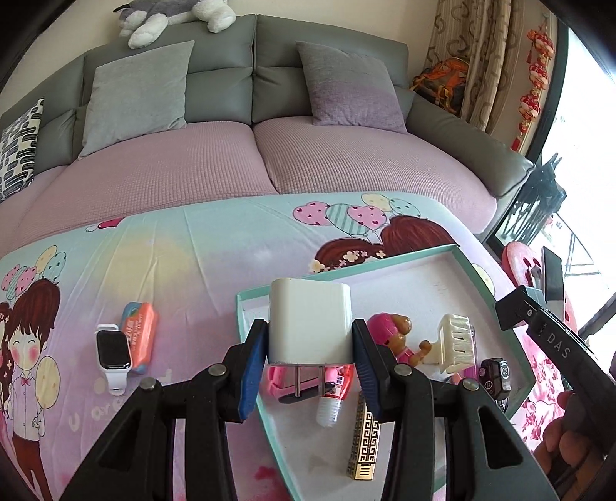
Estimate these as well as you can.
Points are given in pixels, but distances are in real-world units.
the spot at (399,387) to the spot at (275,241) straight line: 24 centimetres
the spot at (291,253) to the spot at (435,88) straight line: 133 centimetres
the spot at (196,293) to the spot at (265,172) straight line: 35 centimetres
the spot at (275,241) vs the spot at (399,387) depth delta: 22 centimetres
